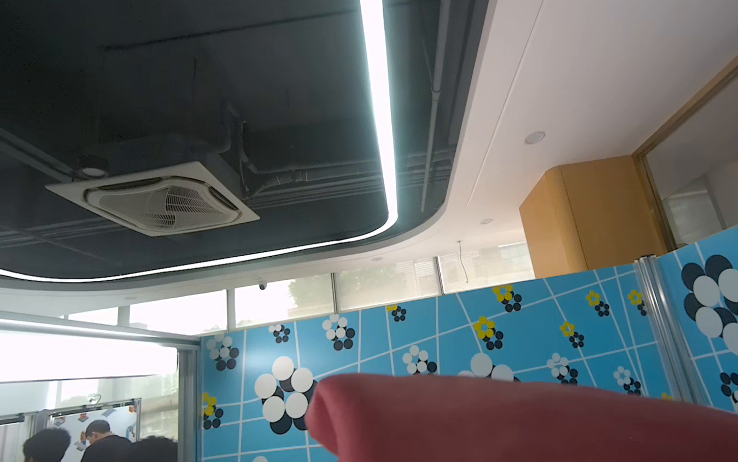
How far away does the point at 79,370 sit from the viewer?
1.955 ft

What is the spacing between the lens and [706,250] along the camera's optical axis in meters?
0.657

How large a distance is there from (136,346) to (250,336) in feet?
0.761

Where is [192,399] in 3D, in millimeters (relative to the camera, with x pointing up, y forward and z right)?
(-346, 817, -380)

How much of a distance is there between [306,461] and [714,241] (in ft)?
2.981

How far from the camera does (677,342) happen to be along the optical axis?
714 mm

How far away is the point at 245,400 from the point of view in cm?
82.0

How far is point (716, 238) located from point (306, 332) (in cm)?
85.6

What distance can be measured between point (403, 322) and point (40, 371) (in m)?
0.615

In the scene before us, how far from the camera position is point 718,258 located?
0.634 m

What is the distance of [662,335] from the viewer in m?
0.737

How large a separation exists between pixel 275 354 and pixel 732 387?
918 millimetres

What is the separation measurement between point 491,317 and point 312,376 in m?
0.425

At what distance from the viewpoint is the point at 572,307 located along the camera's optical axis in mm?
803

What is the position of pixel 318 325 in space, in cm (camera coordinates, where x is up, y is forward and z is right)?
(-21.0, 86.2, -11.3)

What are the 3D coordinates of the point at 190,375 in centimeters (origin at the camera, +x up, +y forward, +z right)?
(-30.0, 83.1, -38.9)

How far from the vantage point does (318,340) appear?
2.784 feet

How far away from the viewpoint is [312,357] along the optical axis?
0.836 m
